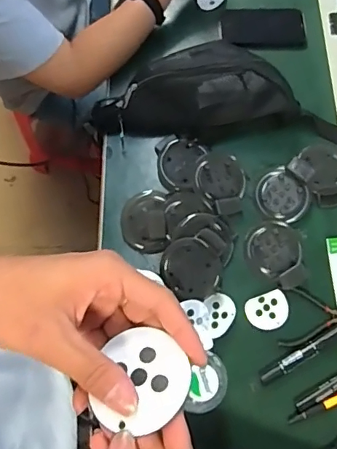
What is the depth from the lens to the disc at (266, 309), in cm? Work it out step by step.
Edges: (247, 319), (288, 304)
True size parallel to the image plane ≈ 6.3 cm
Apparent size = √((288 − 247)² + (319 − 304)²) = 44 px
Focal length ≈ 470 px
Depth = focal length × true size ÷ apparent size = 470 × 6.3 ÷ 44 = 67.3 cm
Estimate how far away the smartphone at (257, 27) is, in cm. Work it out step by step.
Edges: (220, 29), (305, 29)
True size parallel to the image plane ≈ 15.7 cm
Apparent size = 305 − 220 = 85 px
Depth = focal length × true size ÷ apparent size = 470 × 15.7 ÷ 85 = 86.8 cm
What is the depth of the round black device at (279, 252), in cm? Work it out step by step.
Edges: (283, 224), (283, 290)
True size parallel to the image plane ≈ 9.8 cm
Apparent size = 290 − 224 = 66 px
Depth = focal length × true size ÷ apparent size = 470 × 9.8 ÷ 66 = 69.8 cm
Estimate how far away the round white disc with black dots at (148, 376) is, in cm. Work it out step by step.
Edges: (140, 326), (140, 436)
True size parallel to the image plane ≈ 6.7 cm
Apparent size = 436 − 326 = 110 px
Depth = focal length × true size ÷ apparent size = 470 × 6.7 ÷ 110 = 28.6 cm
